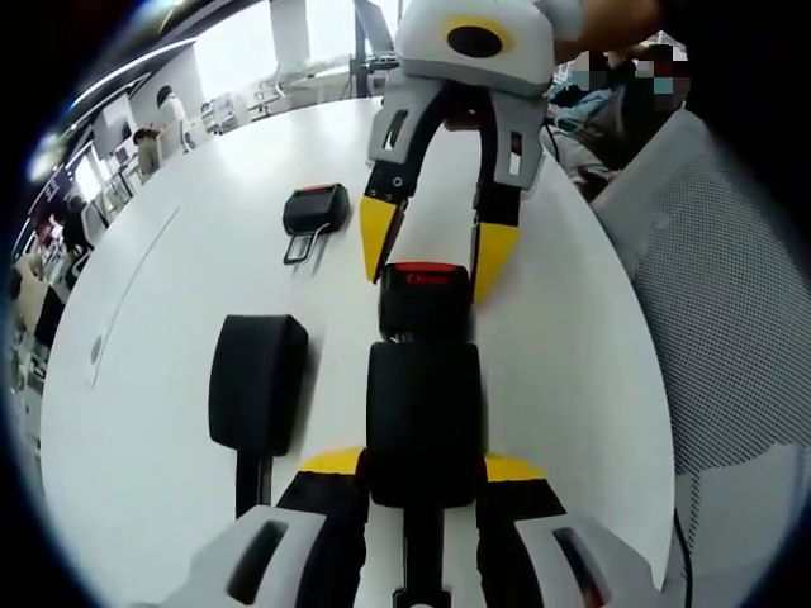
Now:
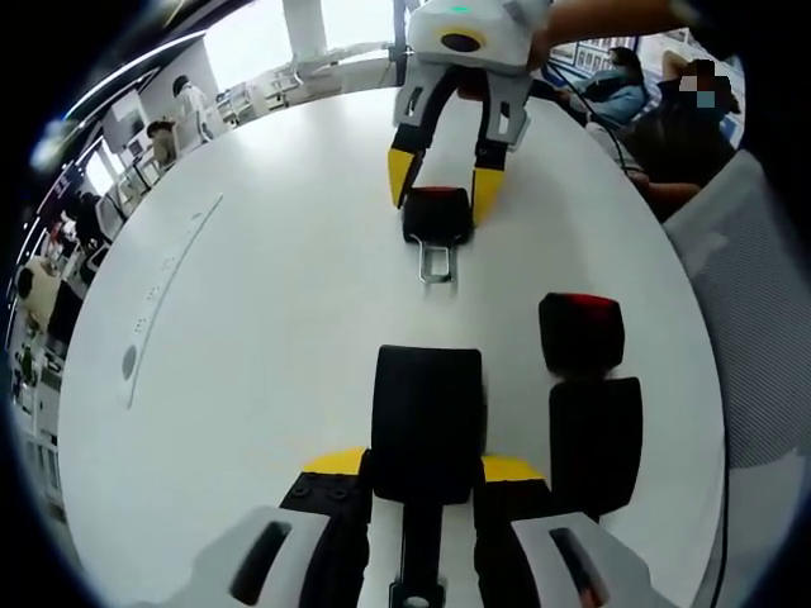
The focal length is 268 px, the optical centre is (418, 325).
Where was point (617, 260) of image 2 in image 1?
hidden
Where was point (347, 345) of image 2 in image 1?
hidden
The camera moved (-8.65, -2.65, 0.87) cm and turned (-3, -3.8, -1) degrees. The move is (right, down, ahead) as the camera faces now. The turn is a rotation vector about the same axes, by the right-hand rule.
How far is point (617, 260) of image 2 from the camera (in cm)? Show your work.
In image 1: hidden, so can't triangulate
Depth ≈ 18.2 cm
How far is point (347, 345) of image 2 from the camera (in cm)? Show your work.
In image 1: hidden, so can't triangulate
Depth ≈ 16.1 cm
